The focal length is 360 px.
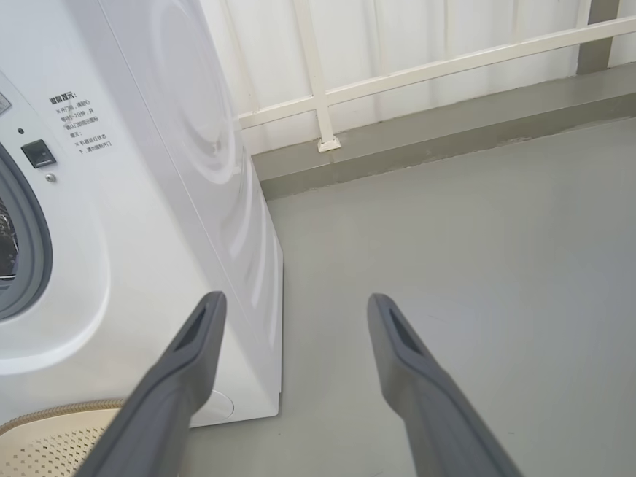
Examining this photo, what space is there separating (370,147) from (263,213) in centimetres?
52.2

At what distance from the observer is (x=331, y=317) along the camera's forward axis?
68.5cm

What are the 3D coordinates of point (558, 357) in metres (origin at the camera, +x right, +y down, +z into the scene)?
(0.337, 0.167, 0.533)

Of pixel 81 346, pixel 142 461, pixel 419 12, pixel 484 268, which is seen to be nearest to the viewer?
pixel 142 461

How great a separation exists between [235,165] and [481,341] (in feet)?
1.544

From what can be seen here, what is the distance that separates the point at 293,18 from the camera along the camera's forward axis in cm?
99.3

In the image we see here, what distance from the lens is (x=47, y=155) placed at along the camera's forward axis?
0.293m

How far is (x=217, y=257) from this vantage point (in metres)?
0.406

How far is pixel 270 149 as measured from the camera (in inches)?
48.40

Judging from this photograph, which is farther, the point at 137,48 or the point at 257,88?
the point at 257,88

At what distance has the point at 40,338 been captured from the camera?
418mm

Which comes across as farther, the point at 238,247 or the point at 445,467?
the point at 238,247

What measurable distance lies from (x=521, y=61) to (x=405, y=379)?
1370mm

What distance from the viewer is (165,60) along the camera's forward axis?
0.361m

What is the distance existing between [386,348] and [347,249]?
756mm

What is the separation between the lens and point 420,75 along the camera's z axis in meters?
1.077

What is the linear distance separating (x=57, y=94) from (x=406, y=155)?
3.163 feet

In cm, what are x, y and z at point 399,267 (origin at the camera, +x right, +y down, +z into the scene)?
(16.3, 5.9, 75.9)

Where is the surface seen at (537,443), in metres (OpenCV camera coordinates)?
(0.263, 0.245, 0.448)

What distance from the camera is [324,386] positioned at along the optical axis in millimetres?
568

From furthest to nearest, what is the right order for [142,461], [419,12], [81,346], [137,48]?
[419,12] → [81,346] → [137,48] → [142,461]

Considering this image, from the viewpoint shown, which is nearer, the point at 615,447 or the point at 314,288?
the point at 615,447

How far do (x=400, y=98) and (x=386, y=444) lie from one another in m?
1.054
